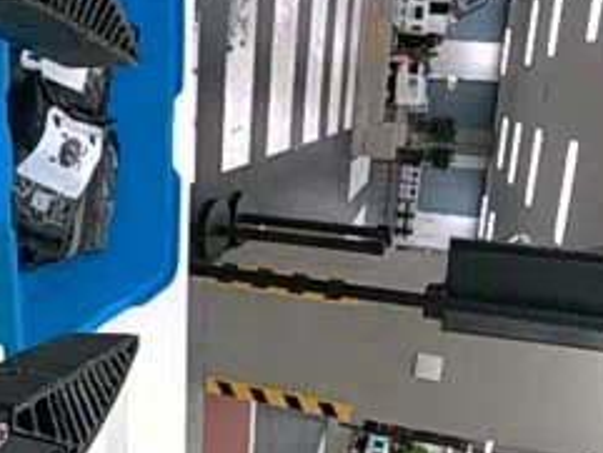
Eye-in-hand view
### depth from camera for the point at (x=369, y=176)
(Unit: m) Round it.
9.4

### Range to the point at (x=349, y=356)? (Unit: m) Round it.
2.7

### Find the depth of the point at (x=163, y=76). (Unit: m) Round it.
0.5

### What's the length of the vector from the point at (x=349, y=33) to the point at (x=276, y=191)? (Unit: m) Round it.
2.7

